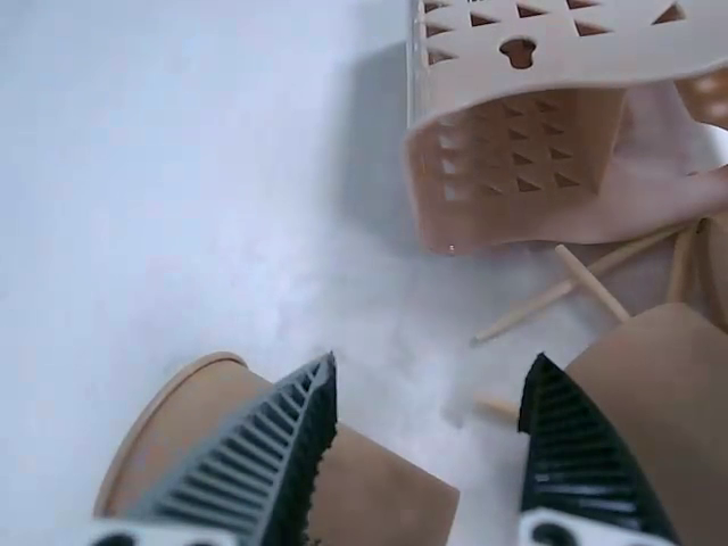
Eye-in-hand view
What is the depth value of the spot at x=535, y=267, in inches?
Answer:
Close to 7.6 inches.
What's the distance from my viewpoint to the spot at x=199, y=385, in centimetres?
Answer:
13.6 centimetres.
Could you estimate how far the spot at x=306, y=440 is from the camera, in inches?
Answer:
It's 4.2 inches away.
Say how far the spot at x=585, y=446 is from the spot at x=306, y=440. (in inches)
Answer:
Around 2.1 inches.
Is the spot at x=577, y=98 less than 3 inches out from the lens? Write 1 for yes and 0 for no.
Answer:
0
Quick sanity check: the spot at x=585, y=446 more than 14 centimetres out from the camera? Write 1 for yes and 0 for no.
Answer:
0
